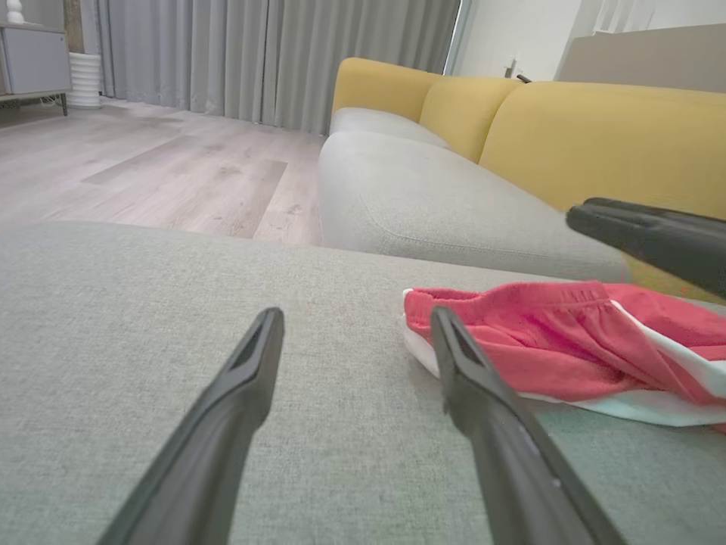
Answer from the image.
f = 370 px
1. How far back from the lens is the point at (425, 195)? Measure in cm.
75 centimeters
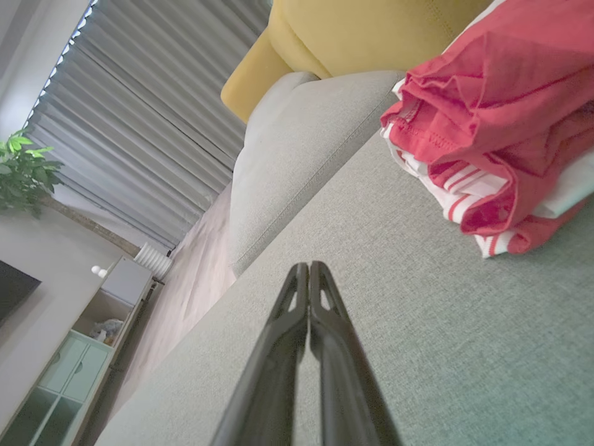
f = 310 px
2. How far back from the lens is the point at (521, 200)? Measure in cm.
12 centimeters
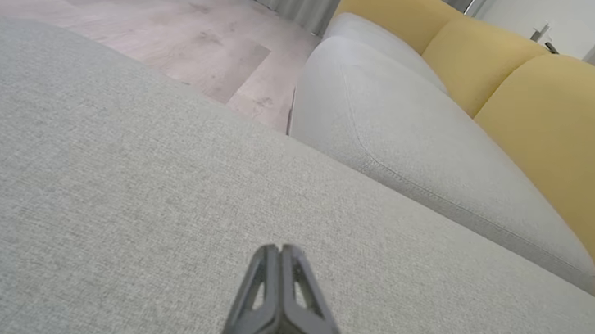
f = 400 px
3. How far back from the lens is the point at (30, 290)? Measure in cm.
14 centimeters
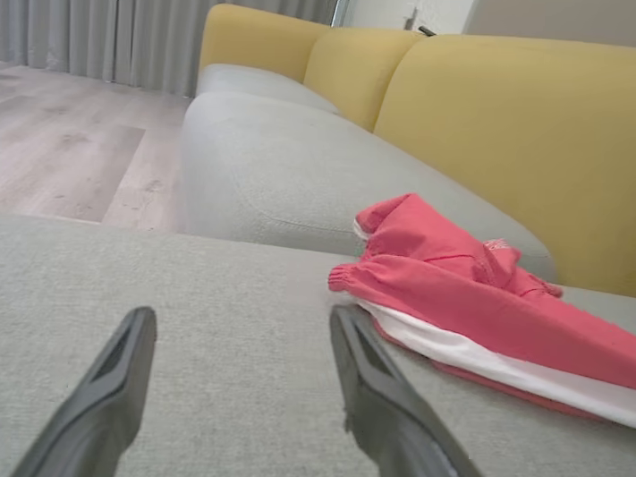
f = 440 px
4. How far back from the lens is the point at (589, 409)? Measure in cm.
26 centimeters
